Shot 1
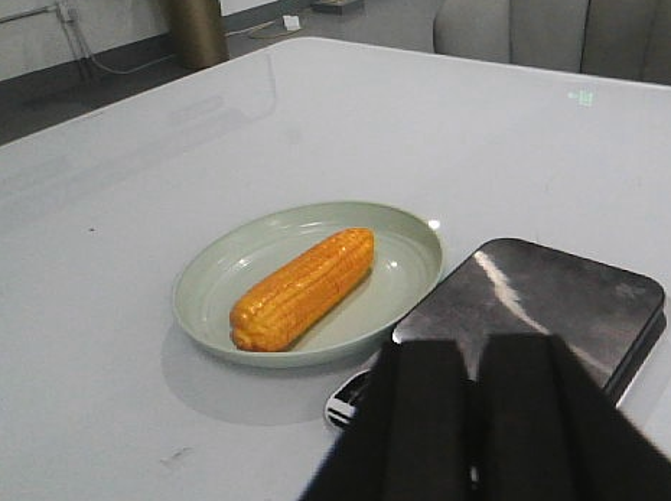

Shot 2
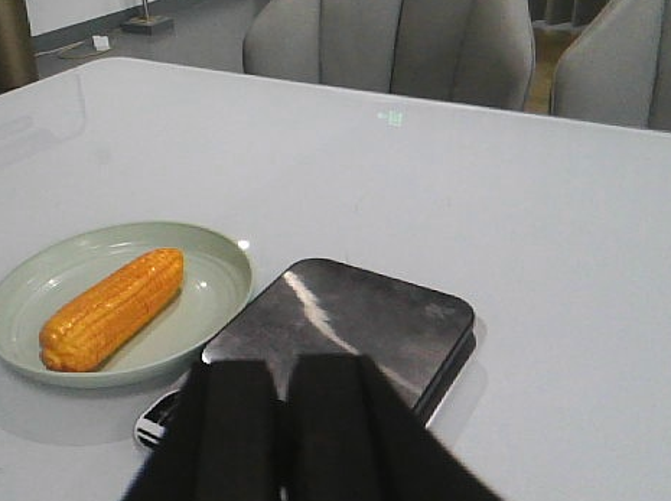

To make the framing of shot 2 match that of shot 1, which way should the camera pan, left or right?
Left
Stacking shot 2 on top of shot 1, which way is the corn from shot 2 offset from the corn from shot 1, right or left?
Left
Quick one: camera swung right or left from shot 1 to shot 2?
Right
